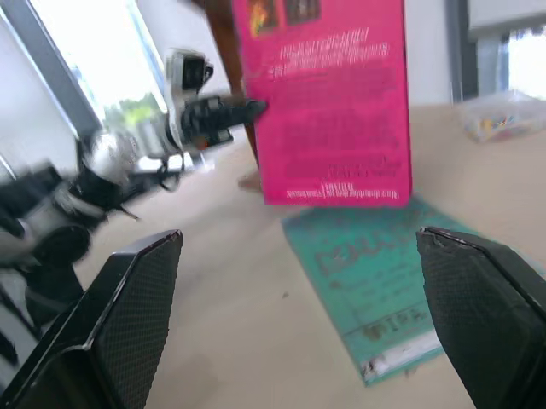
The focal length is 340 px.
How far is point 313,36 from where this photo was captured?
349 millimetres

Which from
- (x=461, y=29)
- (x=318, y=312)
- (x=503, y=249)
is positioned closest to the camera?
(x=503, y=249)

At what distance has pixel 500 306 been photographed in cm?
6.5

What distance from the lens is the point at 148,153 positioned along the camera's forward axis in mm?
437

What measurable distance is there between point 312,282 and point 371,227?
10.3cm

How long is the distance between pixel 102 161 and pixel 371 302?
35.8 centimetres

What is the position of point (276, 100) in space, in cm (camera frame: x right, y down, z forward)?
(1.0, -12.3, 39.0)

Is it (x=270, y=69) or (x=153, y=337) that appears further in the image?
(x=270, y=69)

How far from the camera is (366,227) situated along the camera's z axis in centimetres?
39.9

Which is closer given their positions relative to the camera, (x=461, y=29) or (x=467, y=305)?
(x=467, y=305)

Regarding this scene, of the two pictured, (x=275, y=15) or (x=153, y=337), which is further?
(x=275, y=15)

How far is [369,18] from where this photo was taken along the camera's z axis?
32.1cm

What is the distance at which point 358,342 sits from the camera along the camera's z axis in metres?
0.27

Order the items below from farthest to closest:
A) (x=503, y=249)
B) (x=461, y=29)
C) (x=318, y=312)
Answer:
1. (x=461, y=29)
2. (x=318, y=312)
3. (x=503, y=249)

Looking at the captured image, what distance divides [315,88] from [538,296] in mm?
339

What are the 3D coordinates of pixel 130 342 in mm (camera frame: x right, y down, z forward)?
(-28, 27, 67)

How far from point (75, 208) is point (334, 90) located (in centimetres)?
35.0

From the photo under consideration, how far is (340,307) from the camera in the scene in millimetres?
309

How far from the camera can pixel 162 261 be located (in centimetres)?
8.7

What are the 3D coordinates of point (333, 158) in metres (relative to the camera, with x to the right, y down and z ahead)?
(0.074, -0.054, 0.383)

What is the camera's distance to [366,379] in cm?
26.2

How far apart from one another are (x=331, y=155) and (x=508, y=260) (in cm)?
32.1

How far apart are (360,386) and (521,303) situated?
232 mm
